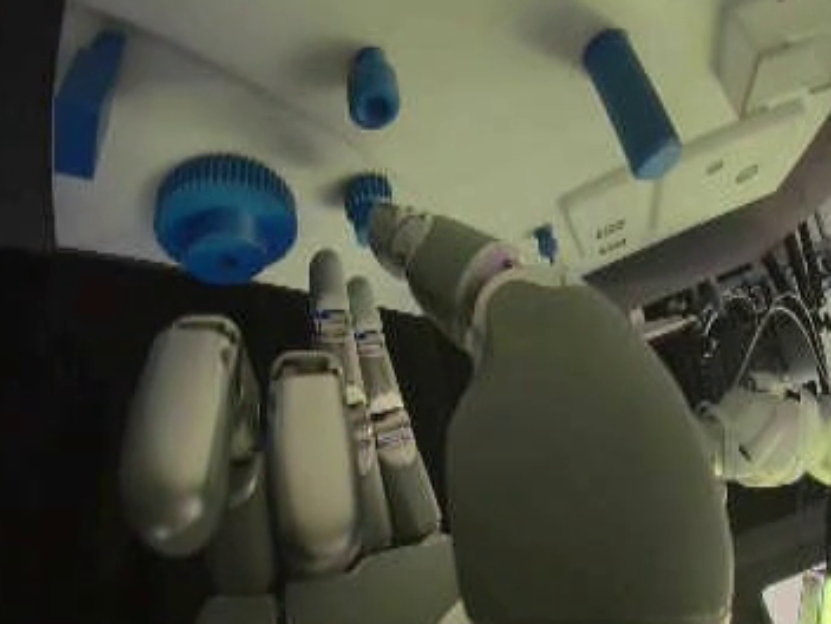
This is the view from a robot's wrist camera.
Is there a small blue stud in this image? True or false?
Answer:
true
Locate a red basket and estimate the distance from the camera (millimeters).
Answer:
I can't find the red basket in this picture.
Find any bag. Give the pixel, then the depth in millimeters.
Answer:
I'd need a view that shows the bag, and this one doesn't.
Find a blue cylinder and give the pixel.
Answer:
<631, 100>
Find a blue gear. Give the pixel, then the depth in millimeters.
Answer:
<227, 216>, 97 mm
